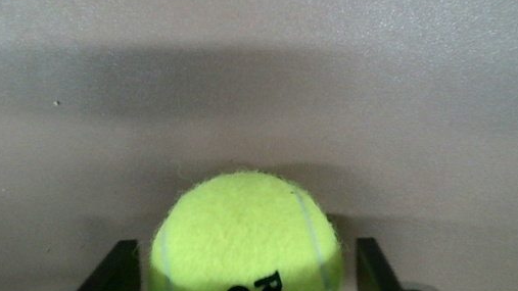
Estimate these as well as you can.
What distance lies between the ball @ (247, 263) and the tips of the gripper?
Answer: Distance from the fingertips to the ball @ (247, 263): 47 mm.
